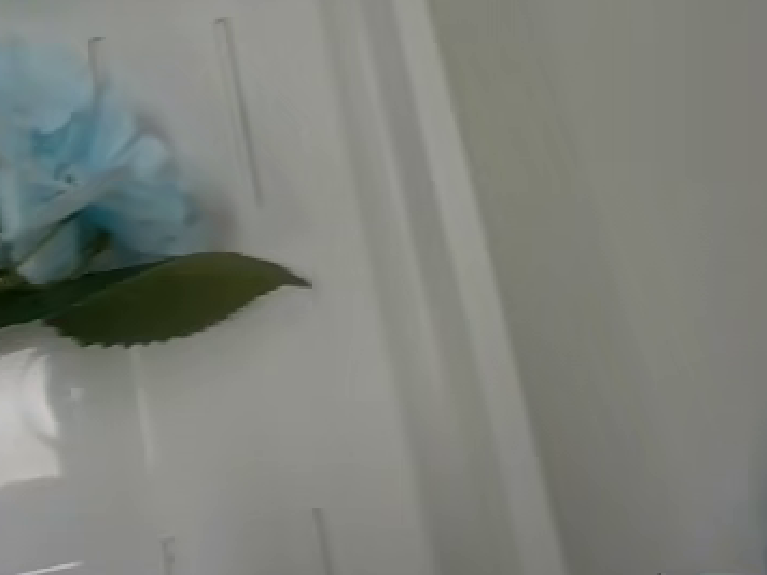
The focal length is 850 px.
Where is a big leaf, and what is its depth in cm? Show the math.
Location: (179, 298)
Endpoints: (72, 340), (268, 261)
Size in pixels = √((268 − 72)² + (340 − 261)²) = 211 px
Real size ≈ 7.1 cm
Depth = focal length × real size / size in pixels = 850 × 7.1 / 211 = 28.6 cm
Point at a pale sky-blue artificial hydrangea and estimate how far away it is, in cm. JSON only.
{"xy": [18, 173], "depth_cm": 24.2}
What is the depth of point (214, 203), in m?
0.312
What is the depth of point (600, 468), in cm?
29.9
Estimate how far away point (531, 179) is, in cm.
32.4
